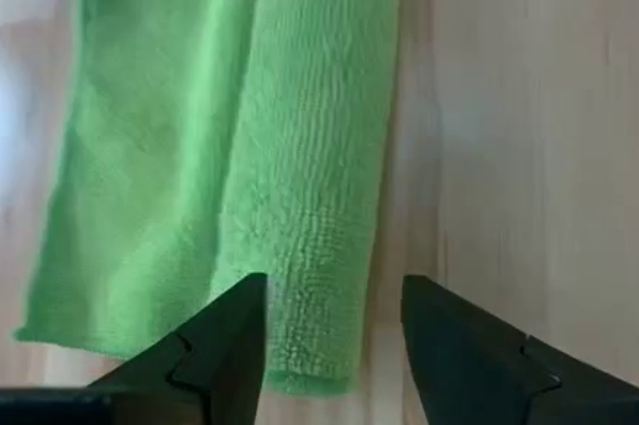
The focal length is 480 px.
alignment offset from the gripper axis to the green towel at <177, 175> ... Left by 5 cm; up by 1 cm
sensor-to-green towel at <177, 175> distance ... 16 cm
